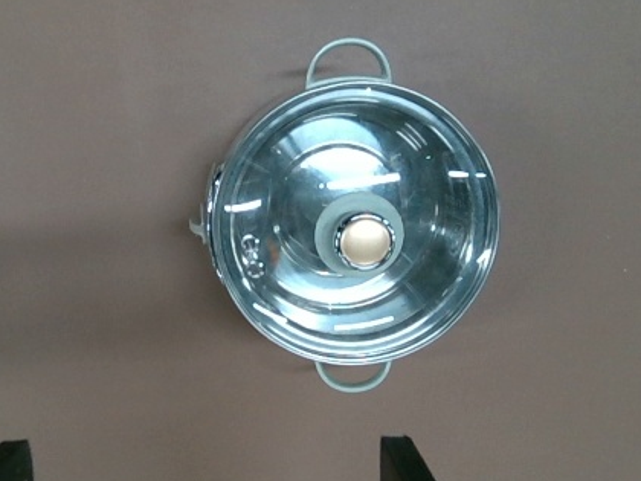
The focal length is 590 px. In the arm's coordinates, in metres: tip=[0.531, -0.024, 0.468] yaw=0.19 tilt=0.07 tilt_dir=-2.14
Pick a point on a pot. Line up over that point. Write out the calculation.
Pot: at (353, 238)
Going straight down, the gripper lands at: (249, 230)
Offset right in the picture ~ 0.082 m
Offset up in the picture ~ 0.006 m
Picture right, in the arm's axes = (cos(yaw), sin(yaw)) = (cos(0.19), sin(0.19)) = (0.982, 0.189)
Picture up, in the arm's axes = (-sin(yaw), cos(yaw)) = (-0.189, 0.982)
Move = offset right * picture right + offset up * picture up = 0.082 * (0.982, 0.189) + 0.006 * (-0.189, 0.982) = (0.079, 0.021) m
New position = tip + move = (0.531, -0.024) + (0.079, 0.021) = (0.610, -0.003) m
Length of the move = sqrt(0.079**2 + 0.021**2) = 0.082 m
Already lined up (within 0.02 m)? 0.082 >= 0.02, so no
